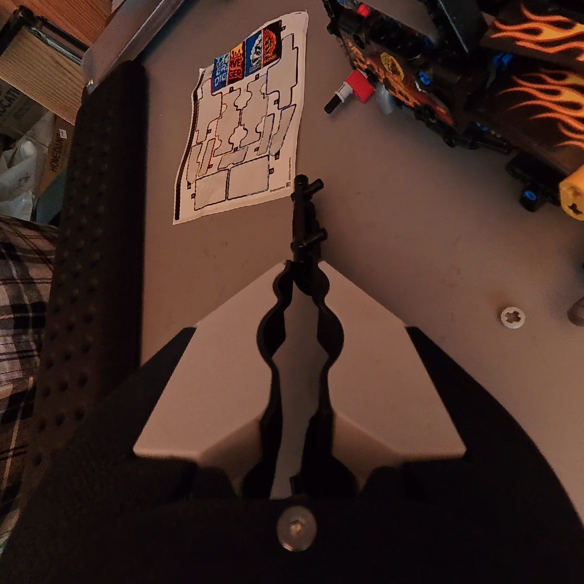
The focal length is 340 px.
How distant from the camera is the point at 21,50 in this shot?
54.2 centimetres

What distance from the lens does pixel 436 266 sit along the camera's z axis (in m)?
0.142

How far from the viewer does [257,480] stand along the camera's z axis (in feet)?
0.522

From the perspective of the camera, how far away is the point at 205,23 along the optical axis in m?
0.308

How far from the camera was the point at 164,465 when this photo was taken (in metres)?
0.062

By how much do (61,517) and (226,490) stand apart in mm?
26

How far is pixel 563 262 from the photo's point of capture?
0.118 metres

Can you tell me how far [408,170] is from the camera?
16.2 cm

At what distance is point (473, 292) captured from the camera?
13.2cm

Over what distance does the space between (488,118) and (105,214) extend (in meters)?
0.266

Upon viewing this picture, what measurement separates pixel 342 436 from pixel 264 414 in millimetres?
17

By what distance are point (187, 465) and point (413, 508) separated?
0.129 ft

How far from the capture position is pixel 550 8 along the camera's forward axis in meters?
0.080

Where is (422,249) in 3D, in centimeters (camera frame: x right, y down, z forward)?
(5.8, -1.8, 14.8)

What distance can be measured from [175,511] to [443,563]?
3.9cm

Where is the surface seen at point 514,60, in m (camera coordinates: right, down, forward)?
(0.062, -0.064, 0.092)

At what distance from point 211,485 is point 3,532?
0.332 meters

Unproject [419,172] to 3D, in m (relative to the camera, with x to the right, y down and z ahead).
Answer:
(0.061, -0.056, 0.158)
